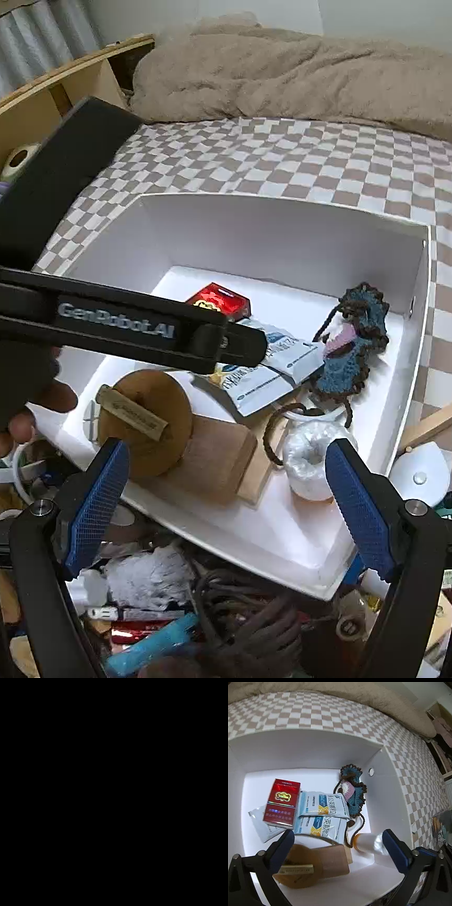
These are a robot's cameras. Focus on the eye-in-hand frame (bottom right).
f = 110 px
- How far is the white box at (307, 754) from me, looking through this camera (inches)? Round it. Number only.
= 7
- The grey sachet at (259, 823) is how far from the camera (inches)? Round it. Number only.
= 6
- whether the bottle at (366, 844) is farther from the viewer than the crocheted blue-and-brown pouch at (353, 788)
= Nope.
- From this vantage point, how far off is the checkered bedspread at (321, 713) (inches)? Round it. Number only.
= 13
